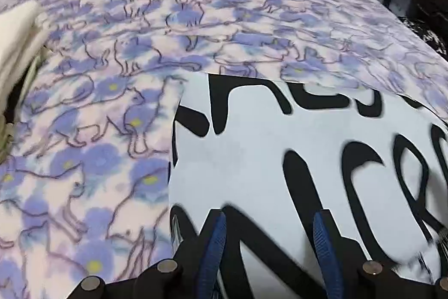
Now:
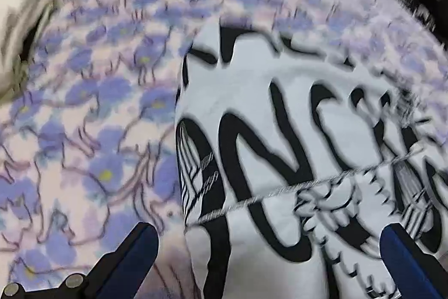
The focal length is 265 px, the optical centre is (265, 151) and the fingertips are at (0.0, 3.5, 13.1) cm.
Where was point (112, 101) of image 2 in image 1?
[99, 175]
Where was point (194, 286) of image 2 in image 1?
out of view
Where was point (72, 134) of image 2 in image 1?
[56, 215]
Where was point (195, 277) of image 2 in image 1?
out of view
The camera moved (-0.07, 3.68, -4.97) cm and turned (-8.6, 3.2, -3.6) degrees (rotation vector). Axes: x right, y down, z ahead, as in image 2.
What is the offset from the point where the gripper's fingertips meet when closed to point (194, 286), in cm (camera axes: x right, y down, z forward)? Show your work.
Match in image 1: out of view, so can't triangulate
Depth ≈ 19.6 cm
Right of the camera ≈ -6.0 cm
Down from the camera ≈ 11.3 cm
From the fingertips = (right, down, depth) - fingertips = (-6.0, 11.3, 19.6) - (0.0, 3.5, 13.1) = (-6.0, 7.8, 6.5) cm
Between the fingers? no
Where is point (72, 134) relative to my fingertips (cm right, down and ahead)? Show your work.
Match in image 1: (56, 215)
Lens distortion: too large to triangulate
Depth ≈ 23.2 cm
Right of the camera ≈ -21.1 cm
Down from the camera ≈ -1.8 cm
From the fingertips = (right, down, depth) - fingertips = (-21.1, -1.8, 23.2) - (0.0, 3.5, 13.1) = (-21.1, -5.3, 10.1) cm
Between the fingers? no
